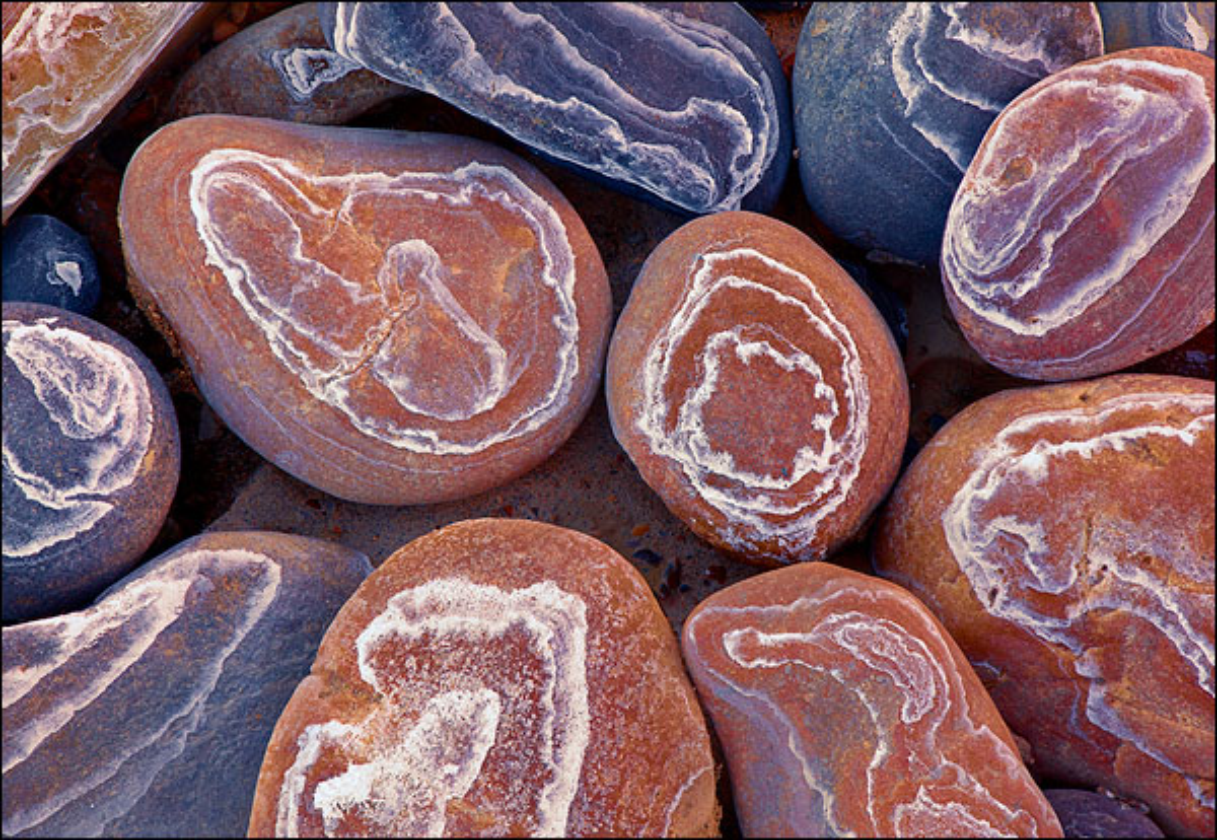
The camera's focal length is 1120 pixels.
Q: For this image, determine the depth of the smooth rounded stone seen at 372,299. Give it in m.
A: That's 0.431 metres.
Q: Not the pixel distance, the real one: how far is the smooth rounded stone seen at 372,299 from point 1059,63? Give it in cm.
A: That's roughly 27.7 centimetres.
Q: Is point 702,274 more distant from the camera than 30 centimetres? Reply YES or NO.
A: YES.
